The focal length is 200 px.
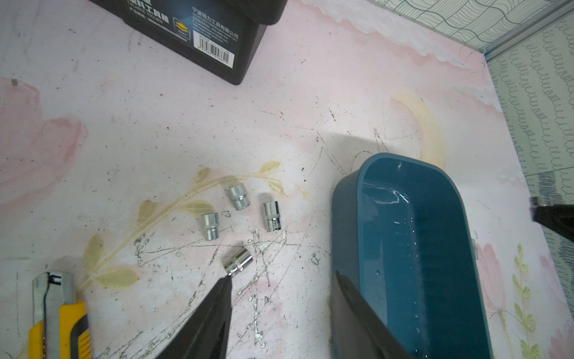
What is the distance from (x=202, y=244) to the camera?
195 millimetres

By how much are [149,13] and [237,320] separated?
11.12 inches

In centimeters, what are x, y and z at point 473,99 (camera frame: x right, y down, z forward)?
(44.3, -16.5, 46.8)

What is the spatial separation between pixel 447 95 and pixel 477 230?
10.28 inches

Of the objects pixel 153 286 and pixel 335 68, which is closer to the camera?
pixel 153 286

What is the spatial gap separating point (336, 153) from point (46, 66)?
0.312 meters

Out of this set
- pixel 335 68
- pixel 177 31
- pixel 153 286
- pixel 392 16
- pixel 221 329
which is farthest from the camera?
pixel 392 16

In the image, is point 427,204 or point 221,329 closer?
point 221,329

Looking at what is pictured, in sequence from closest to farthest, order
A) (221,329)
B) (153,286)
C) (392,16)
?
1. (221,329)
2. (153,286)
3. (392,16)

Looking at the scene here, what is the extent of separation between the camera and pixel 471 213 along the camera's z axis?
0.361 meters

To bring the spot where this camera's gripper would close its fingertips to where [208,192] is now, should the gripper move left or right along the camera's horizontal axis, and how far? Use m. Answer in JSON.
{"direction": "left", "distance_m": 0.077}

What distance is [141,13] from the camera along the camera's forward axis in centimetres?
19.0

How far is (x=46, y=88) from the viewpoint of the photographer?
178mm

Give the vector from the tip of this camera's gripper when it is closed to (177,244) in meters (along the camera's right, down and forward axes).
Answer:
(-0.098, 0.010, 0.092)

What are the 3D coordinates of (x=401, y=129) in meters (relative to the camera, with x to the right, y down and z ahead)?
(0.204, -0.074, 0.346)

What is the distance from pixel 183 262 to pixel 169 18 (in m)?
0.212

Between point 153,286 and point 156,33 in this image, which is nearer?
point 153,286

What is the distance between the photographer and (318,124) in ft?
0.925

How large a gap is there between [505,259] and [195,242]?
522 millimetres

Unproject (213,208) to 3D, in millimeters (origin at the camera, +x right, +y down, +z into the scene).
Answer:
(-71, 32, 206)

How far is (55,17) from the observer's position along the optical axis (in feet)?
0.635

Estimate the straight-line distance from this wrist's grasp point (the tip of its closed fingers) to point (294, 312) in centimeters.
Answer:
14.3

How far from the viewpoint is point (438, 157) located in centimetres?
36.5

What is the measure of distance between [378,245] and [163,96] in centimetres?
30.5

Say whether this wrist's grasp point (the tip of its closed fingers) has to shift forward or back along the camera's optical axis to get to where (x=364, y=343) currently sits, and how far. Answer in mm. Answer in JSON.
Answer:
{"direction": "back", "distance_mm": 31}

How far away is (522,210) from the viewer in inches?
16.83

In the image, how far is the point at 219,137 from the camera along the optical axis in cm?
22.5
